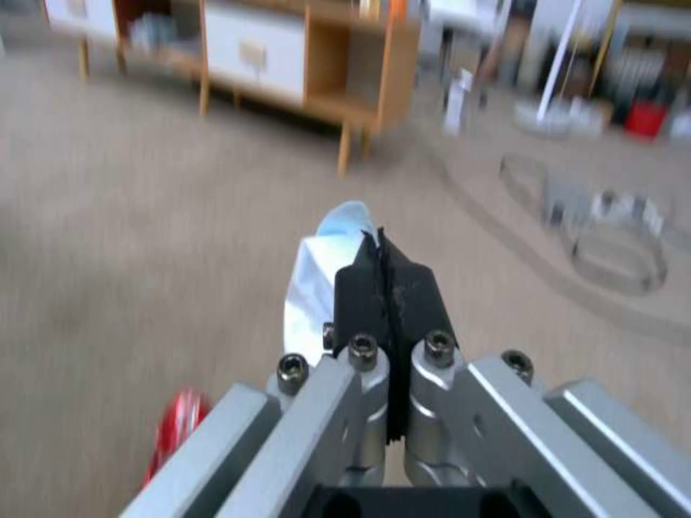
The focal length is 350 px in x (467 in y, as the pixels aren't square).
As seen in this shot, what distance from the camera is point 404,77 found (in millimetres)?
1236

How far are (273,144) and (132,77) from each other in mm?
1068

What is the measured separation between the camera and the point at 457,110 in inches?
74.41

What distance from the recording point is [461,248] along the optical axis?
99.5 cm

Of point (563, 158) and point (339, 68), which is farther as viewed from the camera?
point (563, 158)

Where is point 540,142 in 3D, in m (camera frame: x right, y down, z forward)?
(1.087, -0.487, 1.954)

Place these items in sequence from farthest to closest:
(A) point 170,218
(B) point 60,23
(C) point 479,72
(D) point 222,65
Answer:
(C) point 479,72, (B) point 60,23, (D) point 222,65, (A) point 170,218

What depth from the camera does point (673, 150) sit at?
7.192 feet

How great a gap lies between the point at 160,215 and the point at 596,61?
10.114 feet

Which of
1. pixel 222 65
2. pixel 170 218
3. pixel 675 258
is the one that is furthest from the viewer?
pixel 222 65

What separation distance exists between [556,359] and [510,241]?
1.322ft

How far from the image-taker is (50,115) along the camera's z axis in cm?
133.2

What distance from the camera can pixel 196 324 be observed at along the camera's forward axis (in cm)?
64.9

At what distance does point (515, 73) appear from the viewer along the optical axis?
10.415 feet

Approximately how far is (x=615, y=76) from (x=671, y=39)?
61.5 cm

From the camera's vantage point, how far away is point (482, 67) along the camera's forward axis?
3261 millimetres

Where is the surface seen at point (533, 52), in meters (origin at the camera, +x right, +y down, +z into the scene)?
(1.624, -1.335, 3.029)

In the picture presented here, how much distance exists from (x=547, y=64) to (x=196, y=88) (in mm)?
2856

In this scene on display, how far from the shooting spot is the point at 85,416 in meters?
0.496

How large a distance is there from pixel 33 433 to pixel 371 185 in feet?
3.233

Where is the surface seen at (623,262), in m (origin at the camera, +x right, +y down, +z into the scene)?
(0.834, 0.009, 1.050)

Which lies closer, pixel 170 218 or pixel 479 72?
pixel 170 218

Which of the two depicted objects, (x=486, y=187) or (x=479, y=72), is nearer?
(x=486, y=187)
